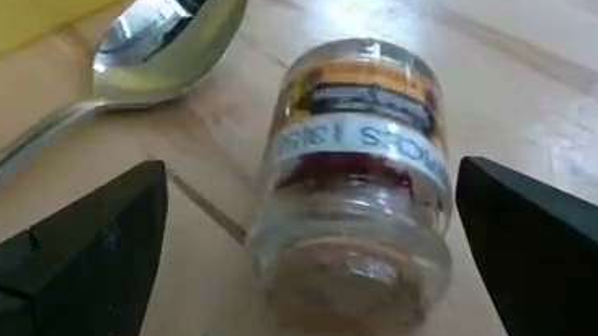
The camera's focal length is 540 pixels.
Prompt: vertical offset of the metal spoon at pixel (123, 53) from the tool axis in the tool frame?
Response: 0.5 inches up

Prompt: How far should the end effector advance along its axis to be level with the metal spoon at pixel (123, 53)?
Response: 2.2 inches

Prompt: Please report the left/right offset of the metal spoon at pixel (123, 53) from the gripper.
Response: 2.2 inches to the left

